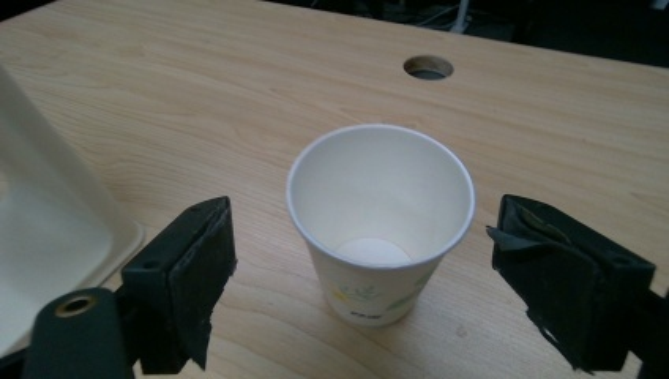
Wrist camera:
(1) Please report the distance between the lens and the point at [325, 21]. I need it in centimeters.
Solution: 42.4 cm
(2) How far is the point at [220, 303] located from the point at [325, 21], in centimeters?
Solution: 36.4 cm
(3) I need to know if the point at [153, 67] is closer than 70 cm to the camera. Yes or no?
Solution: Yes
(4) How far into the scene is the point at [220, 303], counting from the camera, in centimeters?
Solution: 18.6 cm
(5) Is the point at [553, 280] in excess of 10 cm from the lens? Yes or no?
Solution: No
